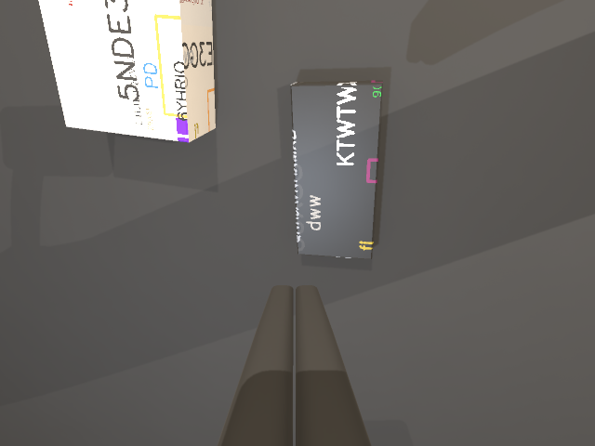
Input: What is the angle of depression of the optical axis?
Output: about 61°
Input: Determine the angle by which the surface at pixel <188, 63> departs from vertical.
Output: about 1°
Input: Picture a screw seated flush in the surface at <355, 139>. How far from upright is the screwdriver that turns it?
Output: about 0°
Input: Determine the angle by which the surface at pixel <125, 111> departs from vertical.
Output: about 90°
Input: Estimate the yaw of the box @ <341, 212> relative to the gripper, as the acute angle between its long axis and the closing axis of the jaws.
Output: about 88°
